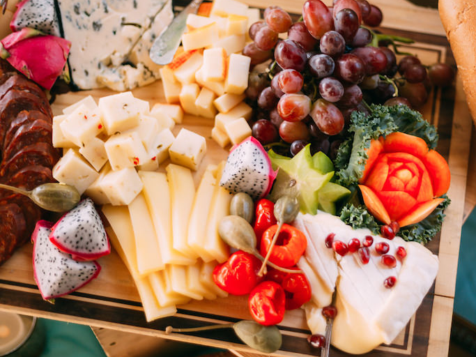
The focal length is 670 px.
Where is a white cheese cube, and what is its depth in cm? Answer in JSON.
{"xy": [74, 171], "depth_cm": 38.7}
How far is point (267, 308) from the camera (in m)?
0.36
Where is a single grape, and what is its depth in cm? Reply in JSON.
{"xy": [317, 17], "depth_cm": 39.1}
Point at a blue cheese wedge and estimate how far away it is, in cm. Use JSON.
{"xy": [113, 28], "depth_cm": 45.0}
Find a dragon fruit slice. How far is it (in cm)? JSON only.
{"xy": [57, 266], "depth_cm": 37.1}
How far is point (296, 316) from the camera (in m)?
0.39
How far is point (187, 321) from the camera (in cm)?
38.6
